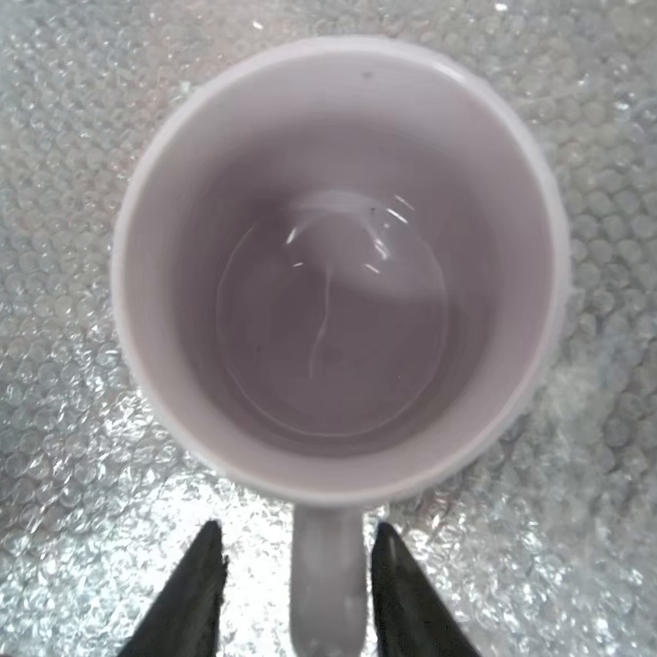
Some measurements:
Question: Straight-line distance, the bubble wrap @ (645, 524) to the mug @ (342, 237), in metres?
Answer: 0.152m.

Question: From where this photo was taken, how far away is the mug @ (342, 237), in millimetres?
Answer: 140mm.

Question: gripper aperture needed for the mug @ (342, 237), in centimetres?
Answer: 8.6cm.

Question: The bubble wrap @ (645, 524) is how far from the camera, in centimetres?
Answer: 14.2cm.

